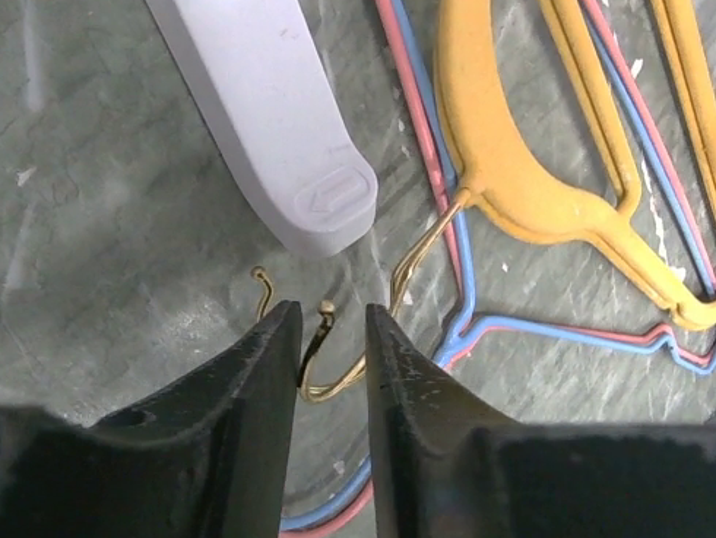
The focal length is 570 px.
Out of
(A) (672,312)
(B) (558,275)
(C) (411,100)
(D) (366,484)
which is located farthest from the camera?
(A) (672,312)

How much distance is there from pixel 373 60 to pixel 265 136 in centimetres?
5.3

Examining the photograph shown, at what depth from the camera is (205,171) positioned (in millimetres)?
156

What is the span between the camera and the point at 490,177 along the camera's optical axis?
7.00 inches

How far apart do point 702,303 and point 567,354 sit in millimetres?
94

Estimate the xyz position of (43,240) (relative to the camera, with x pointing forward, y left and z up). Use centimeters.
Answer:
(13.9, 7.7, 0.7)

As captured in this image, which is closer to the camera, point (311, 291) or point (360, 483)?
point (311, 291)

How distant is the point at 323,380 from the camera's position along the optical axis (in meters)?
0.20

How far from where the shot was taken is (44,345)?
0.480 feet

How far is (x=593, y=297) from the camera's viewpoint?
27.0 centimetres

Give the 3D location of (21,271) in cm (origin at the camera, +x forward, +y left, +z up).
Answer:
(13.9, 8.2, -0.1)

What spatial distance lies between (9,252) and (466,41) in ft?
0.43

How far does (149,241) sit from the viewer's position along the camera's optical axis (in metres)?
0.15

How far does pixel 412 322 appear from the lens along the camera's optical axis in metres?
0.21

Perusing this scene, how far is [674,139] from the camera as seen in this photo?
271 mm

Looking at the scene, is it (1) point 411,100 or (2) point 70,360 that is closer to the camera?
(2) point 70,360

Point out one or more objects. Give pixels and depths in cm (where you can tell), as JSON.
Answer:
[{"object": "gold hook", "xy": [401, 284], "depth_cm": 19.8}, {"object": "wire hangers", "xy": [561, 331]}, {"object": "yellow hanger", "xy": [532, 182]}, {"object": "table", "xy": [65, 218], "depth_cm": 14.0}]
